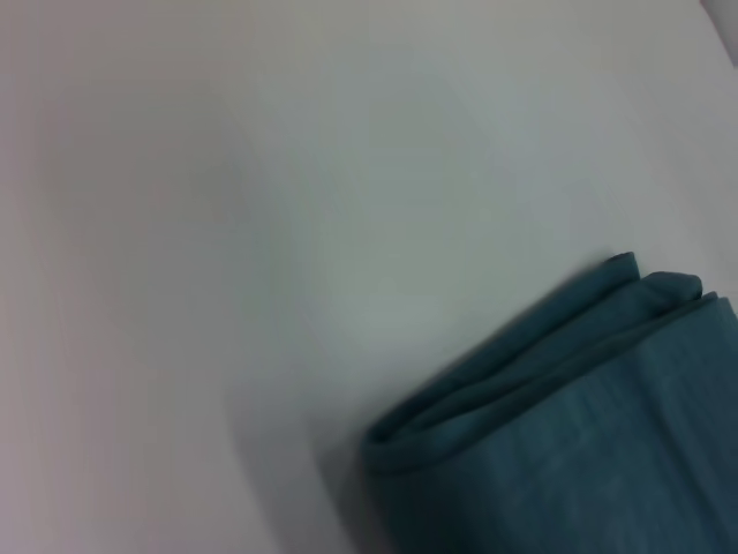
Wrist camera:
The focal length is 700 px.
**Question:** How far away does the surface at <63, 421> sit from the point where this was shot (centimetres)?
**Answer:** 16.6 cm

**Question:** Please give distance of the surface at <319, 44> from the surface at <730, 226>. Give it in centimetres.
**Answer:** 36.3 cm

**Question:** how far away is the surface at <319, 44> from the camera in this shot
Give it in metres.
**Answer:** 0.278 m

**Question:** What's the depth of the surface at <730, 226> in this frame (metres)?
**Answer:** 0.505 m

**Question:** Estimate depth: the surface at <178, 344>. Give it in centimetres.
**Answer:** 19.2 cm

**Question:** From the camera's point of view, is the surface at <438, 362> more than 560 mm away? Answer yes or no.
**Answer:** no

